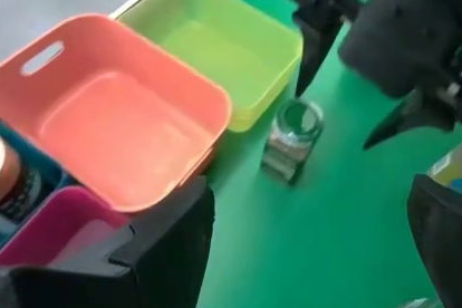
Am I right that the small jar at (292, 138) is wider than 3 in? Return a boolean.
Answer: false
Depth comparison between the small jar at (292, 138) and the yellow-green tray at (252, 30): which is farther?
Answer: the yellow-green tray
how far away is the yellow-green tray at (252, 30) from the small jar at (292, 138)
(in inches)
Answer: around 7.4 in
